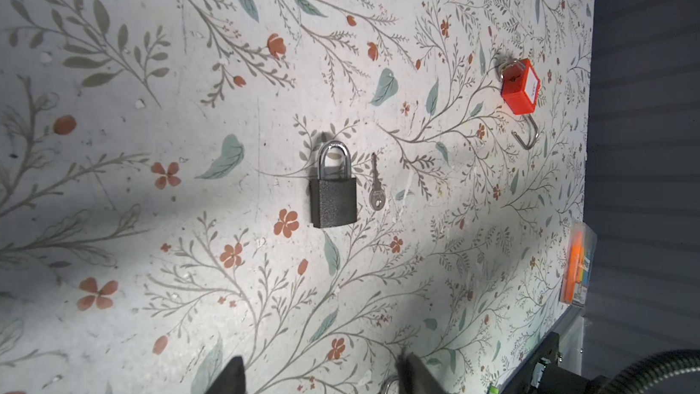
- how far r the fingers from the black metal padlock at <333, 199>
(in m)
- Approx. 0.100m.
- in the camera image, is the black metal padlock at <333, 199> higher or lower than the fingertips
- Higher.
